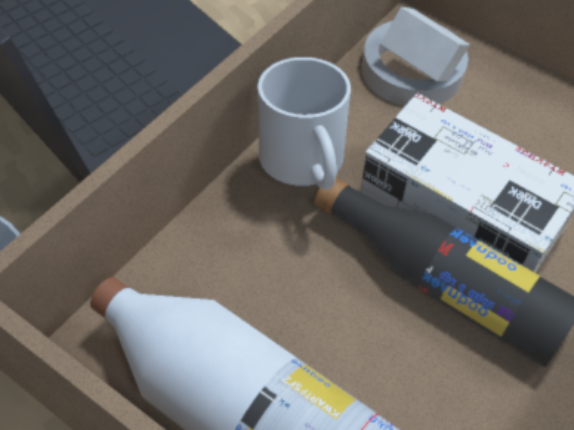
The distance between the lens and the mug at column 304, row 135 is 65.9cm.
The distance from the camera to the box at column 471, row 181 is 67.9cm.
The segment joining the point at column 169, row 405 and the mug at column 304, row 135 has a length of 24.0cm.
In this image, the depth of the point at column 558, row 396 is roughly 64.1cm.
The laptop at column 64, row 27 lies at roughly 85.3cm from the camera.
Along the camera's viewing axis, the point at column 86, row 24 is 85.7cm out.
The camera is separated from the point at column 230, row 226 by 72.2cm.
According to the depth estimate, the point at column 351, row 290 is 69.0cm from the camera.
